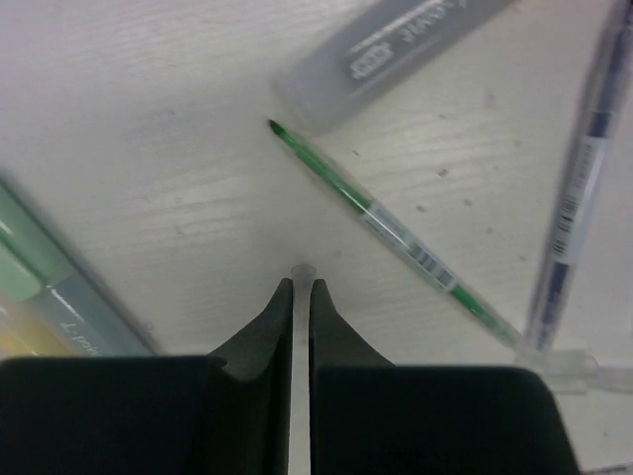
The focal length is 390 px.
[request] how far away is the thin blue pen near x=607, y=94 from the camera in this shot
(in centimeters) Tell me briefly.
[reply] Estimated at 12.9 cm.
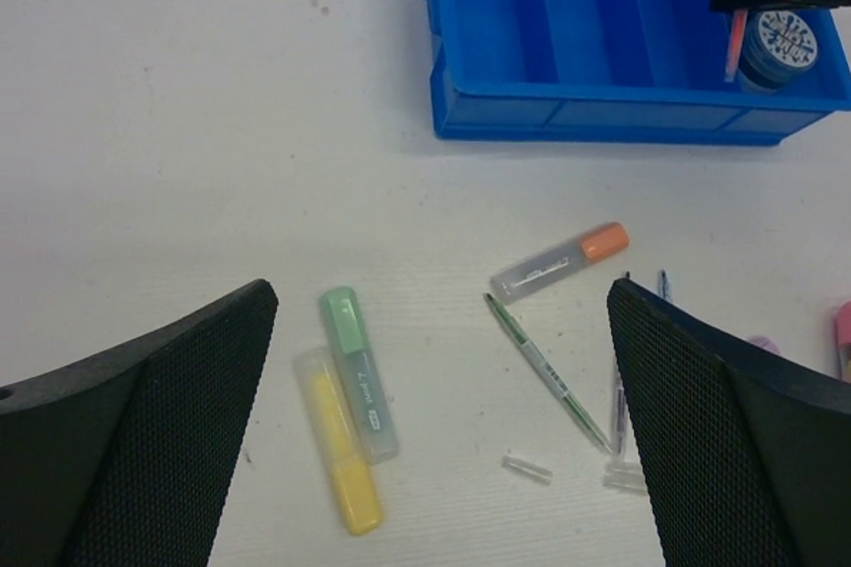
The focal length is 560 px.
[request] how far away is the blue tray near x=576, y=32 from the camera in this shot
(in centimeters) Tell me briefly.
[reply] Estimated at 50.4 cm.
